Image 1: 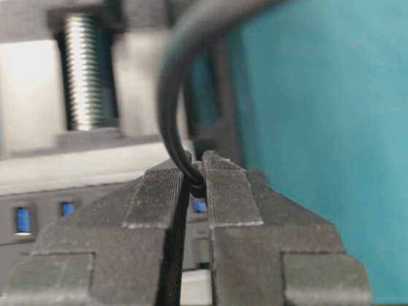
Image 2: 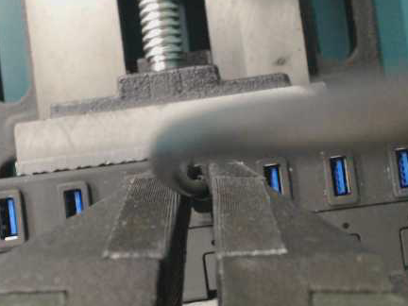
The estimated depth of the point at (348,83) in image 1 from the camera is 0.30 metres.
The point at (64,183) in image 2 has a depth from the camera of 0.18 metres.
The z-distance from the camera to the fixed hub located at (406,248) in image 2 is 0.18 metres.
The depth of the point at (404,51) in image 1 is 0.31 metres.
